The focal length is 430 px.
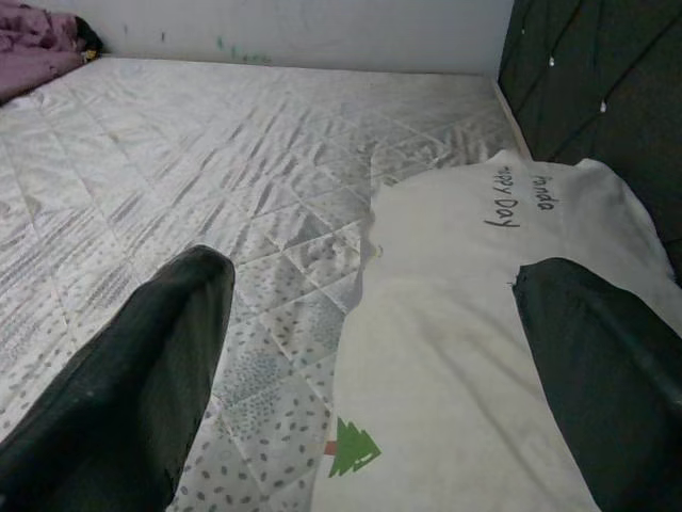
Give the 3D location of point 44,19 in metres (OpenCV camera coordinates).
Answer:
(-0.904, -0.703, 1.319)

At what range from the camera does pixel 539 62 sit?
904mm

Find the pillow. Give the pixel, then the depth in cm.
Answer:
[481, 352], 31.7 cm

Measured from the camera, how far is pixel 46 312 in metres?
0.556

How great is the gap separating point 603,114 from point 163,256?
667mm

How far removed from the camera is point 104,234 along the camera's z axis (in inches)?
26.94

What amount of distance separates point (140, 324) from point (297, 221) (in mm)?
660

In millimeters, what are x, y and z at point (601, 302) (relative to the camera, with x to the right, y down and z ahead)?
(46, 9, 76)

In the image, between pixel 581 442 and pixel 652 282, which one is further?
pixel 652 282

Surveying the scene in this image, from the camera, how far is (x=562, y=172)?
20.46 inches

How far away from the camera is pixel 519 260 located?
0.377 m

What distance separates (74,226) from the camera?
69.9 cm

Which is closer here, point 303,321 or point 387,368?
point 387,368

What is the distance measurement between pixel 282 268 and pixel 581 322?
22.39 inches

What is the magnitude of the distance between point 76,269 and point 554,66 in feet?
2.902

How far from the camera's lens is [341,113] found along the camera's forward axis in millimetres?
1071

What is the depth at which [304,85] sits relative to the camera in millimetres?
1223

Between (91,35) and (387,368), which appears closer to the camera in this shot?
(387,368)
